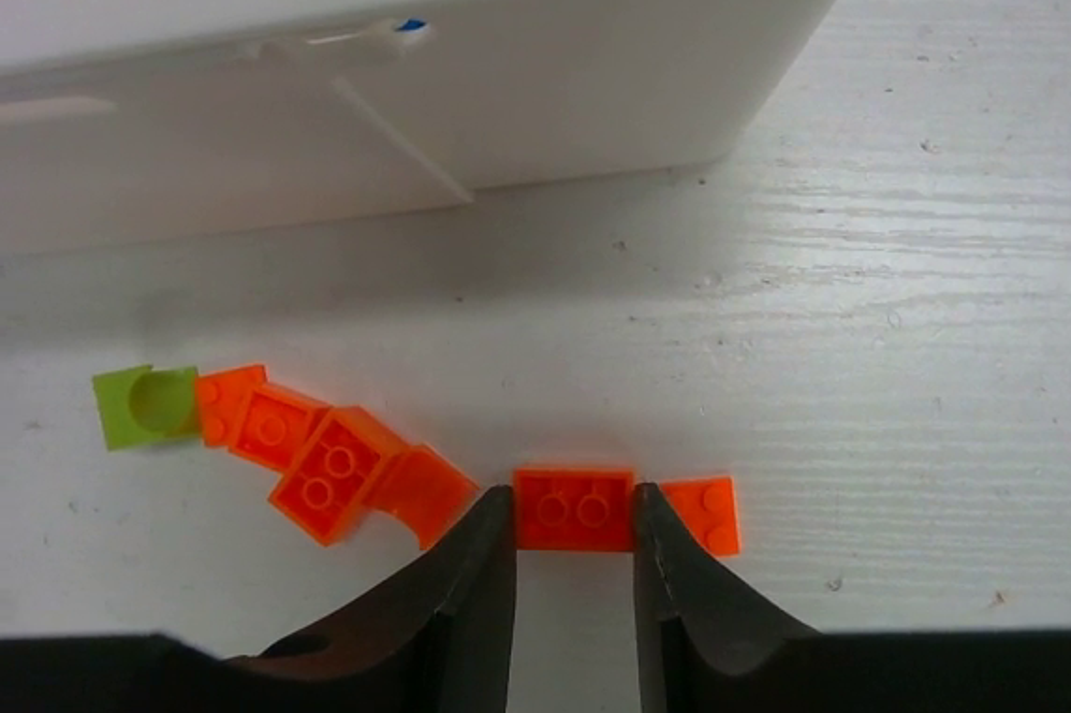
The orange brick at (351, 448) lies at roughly 148 millimetres from the camera.
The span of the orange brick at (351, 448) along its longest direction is 26 millimetres.
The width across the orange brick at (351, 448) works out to 17 millimetres.
